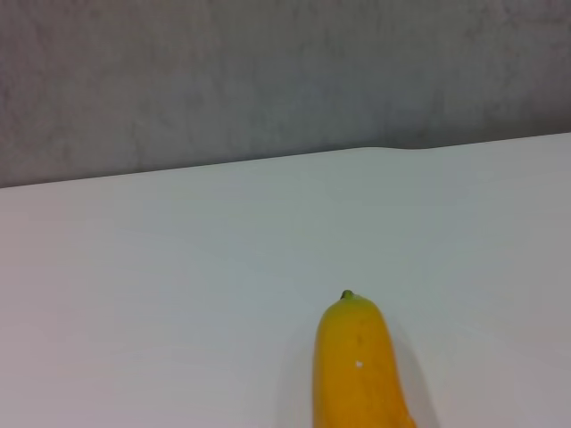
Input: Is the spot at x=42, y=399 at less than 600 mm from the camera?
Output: Yes.
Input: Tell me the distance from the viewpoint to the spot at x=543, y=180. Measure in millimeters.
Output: 422 mm.
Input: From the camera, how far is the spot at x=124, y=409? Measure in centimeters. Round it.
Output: 26 cm.
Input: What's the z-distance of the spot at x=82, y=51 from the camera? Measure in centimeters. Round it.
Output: 47 cm.
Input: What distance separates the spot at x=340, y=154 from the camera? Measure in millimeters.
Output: 516 mm.
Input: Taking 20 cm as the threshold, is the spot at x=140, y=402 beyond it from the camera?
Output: Yes.
